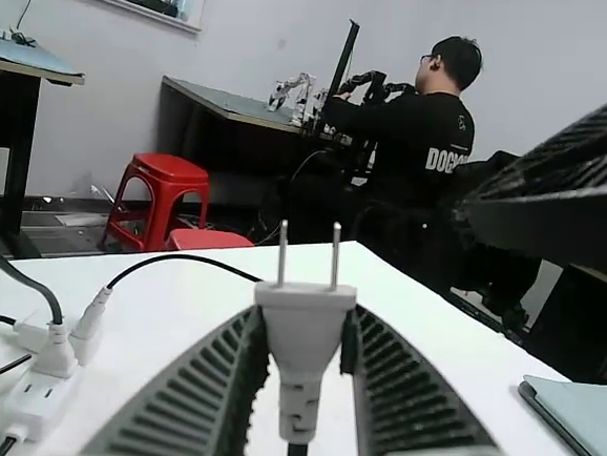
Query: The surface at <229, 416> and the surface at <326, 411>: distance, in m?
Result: 0.313 metres
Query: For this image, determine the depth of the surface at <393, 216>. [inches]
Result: 65.6 inches
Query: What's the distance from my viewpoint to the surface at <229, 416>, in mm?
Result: 88 millimetres
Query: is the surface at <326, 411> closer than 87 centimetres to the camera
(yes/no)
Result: yes
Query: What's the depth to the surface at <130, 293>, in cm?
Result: 44.6 centimetres
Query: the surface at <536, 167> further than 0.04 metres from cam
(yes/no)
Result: yes
